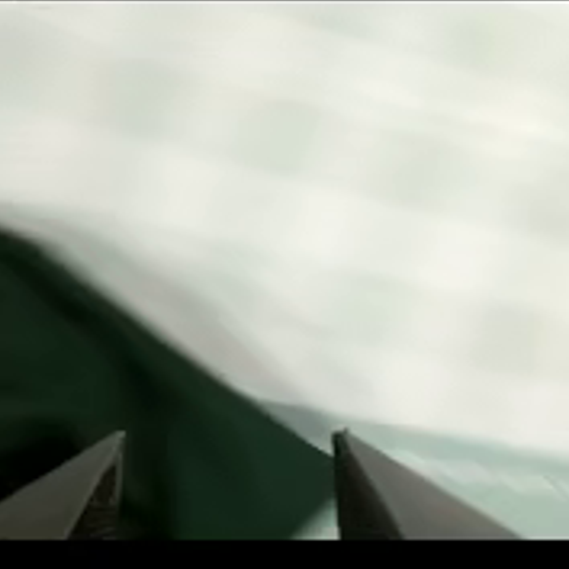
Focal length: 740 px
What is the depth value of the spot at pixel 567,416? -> approx. 40.6 centimetres
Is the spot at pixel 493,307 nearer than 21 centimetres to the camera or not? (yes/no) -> no
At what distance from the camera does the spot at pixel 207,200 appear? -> approx. 38.8 centimetres
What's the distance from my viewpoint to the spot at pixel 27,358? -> approx. 35.4 centimetres
